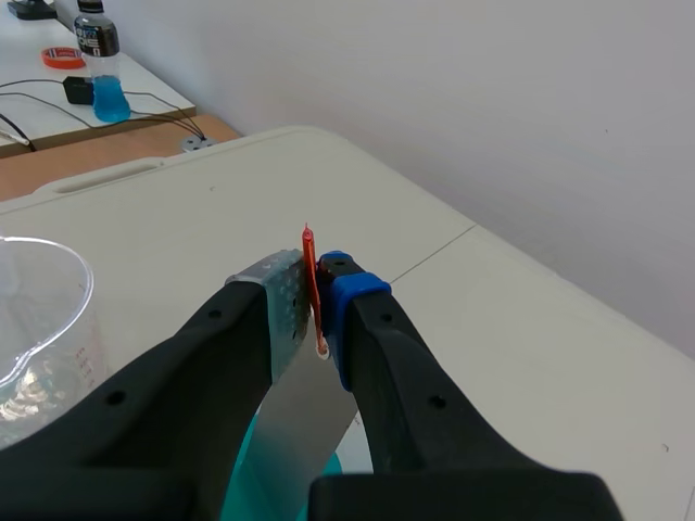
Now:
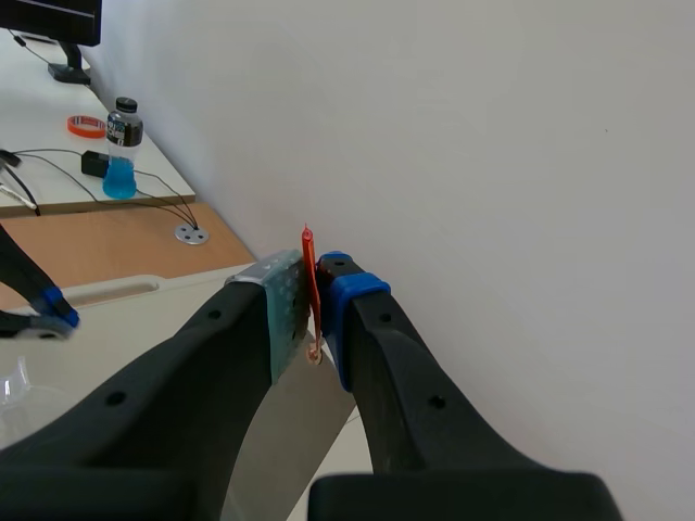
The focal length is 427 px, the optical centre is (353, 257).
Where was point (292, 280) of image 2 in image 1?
on the gripper
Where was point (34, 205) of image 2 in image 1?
[26, 141]
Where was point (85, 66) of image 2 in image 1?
[48, 2]
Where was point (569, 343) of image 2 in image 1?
[666, 137]
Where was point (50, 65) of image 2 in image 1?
[10, 4]
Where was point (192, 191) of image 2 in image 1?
[191, 103]
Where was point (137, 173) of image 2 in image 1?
[127, 94]
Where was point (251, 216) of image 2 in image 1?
[258, 110]
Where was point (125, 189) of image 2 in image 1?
[119, 110]
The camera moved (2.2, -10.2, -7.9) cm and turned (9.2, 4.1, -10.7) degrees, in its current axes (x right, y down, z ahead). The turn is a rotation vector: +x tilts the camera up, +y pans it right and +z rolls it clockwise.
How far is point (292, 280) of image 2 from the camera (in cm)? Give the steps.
Same point in image 1: it moves with the camera, so can't triangulate
Estimated depth ≈ 11.9 cm
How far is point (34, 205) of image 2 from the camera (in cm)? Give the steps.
Same point in image 1: (26, 141)
Lens distortion: too large to triangulate
Estimated depth ≈ 84.3 cm
